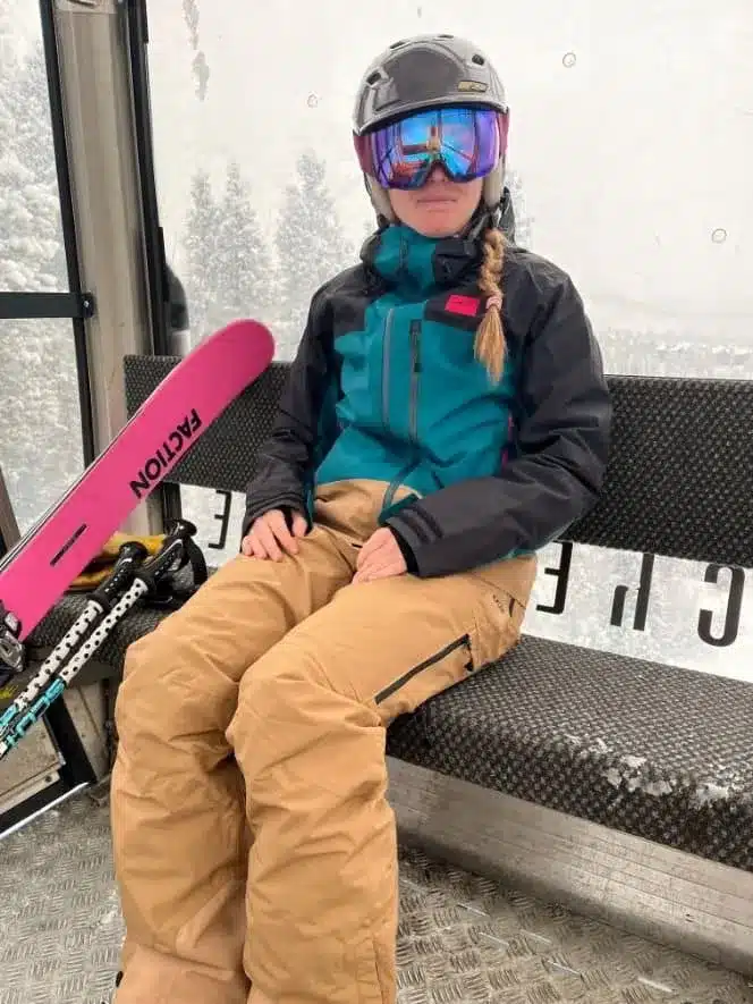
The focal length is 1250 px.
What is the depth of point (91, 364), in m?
2.610
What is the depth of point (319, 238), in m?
2.319
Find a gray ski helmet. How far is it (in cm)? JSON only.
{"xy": [428, 87], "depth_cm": 164.5}
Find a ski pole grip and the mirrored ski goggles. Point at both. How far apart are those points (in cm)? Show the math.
Ski pole grip: at (168, 554), depth ≈ 204.0 cm
Mirrored ski goggles: at (434, 146), depth ≈ 166.1 cm
Gap across the image ≈ 69.8 cm
Depth gap = 204.0 − 166.1 = 37.9 cm
Total distance = √(gap across the image² + depth gap²) = √(69.8² + 37.9²) = 79.4 cm
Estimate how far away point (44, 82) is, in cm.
244.1
